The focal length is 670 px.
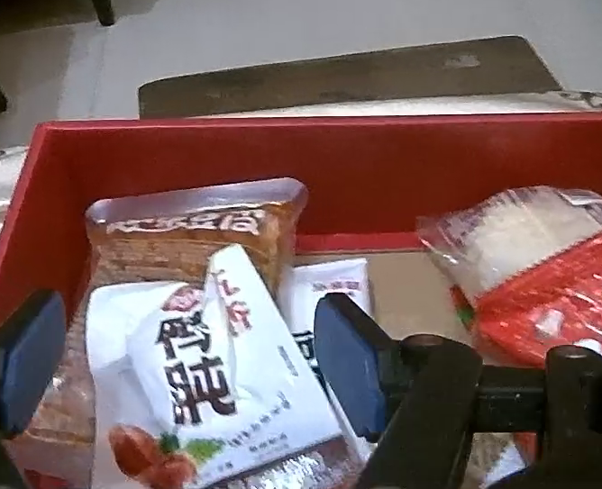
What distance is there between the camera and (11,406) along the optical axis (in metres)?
0.097

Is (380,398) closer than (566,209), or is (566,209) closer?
(380,398)

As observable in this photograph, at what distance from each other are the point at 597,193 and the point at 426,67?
176 millimetres

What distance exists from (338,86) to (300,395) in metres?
0.274

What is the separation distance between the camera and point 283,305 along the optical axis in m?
0.234

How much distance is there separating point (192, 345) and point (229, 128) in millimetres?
95

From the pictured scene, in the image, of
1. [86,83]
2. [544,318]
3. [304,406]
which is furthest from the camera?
[86,83]

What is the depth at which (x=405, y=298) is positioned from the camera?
27.6 centimetres

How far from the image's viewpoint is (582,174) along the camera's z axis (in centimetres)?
27.2

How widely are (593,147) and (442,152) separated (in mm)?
68

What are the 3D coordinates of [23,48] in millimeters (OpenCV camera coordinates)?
(-370, -261, 819)

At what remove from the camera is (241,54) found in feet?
2.683

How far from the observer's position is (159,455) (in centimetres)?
16.9

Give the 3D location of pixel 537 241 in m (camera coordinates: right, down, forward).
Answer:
(0.082, 0.001, 0.222)

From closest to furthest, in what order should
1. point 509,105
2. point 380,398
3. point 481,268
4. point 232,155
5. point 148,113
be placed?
1. point 380,398
2. point 481,268
3. point 232,155
4. point 509,105
5. point 148,113

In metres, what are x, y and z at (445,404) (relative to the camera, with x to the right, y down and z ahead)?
(0.020, 0.022, 0.088)

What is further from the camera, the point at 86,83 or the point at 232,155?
the point at 86,83

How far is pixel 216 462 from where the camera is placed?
16.6 centimetres

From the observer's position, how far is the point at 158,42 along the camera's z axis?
2.723ft

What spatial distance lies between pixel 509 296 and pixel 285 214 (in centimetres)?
9.0

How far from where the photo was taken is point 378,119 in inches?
9.79

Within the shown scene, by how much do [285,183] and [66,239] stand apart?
89mm

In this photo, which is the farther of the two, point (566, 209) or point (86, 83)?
point (86, 83)
